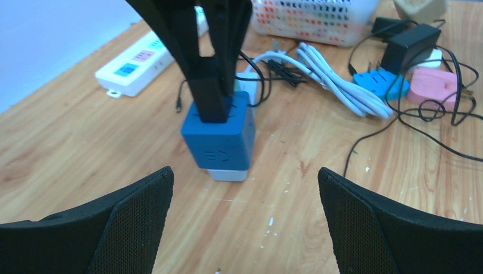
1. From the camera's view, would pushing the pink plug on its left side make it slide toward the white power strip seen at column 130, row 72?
no
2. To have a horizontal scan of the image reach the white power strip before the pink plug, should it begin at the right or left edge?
left
